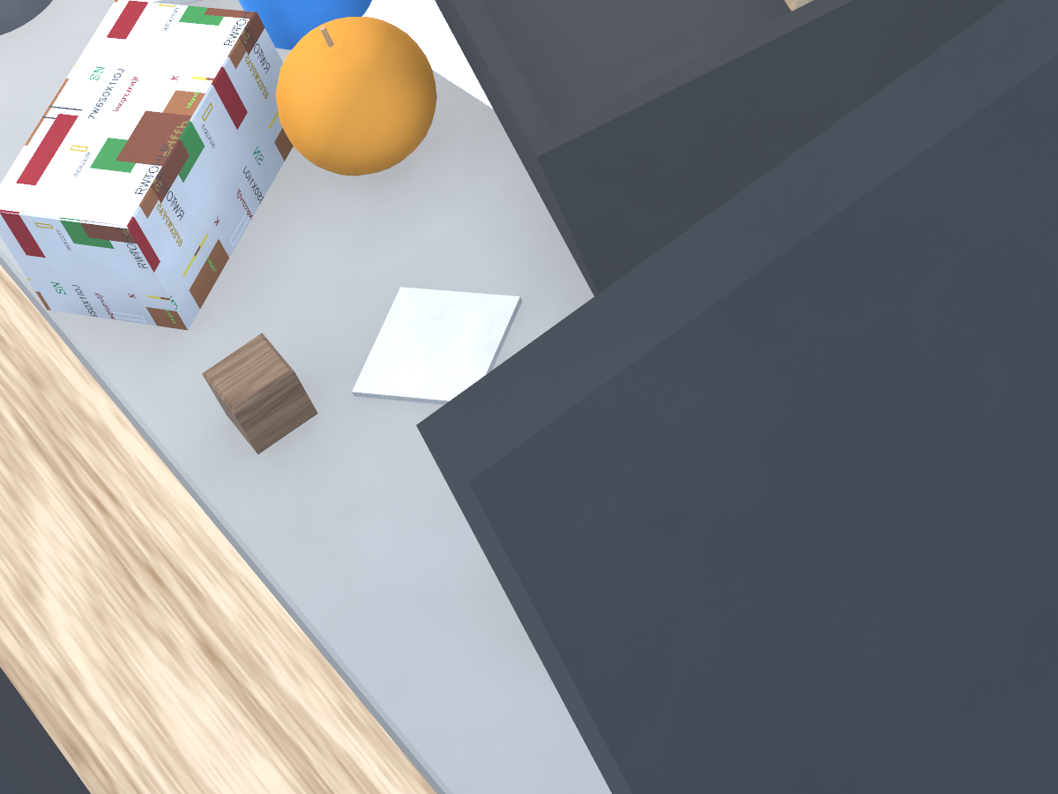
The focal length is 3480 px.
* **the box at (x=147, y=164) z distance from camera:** 1.4 metres
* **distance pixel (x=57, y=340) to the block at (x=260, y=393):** 1.4 metres
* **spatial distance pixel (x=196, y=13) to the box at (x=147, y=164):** 0.1 metres
